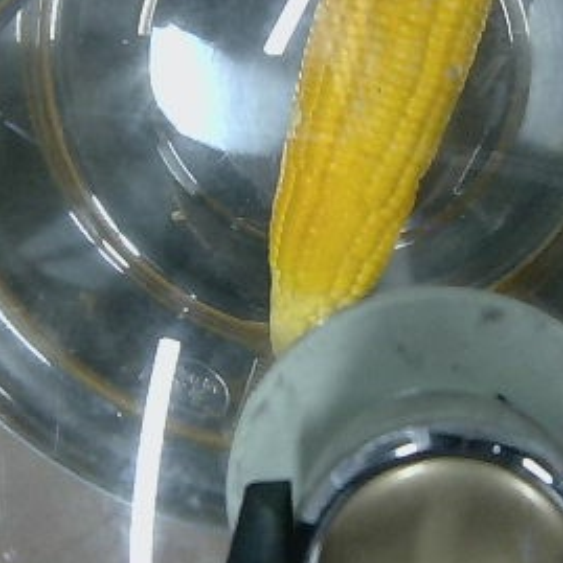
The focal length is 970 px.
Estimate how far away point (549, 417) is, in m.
0.153
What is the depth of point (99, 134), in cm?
28.2
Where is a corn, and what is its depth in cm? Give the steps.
Location: (394, 78)
Edges: (304, 62), (457, 103)
Apparent size = √((457 − 304)² + (103 − 62)²) = 158 px
Actual size ≈ 4.7 cm
Distance from the camera = focal length × actual size / apparent size = 970 × 4.7 / 158 = 28.9 cm
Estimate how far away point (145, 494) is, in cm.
27.0
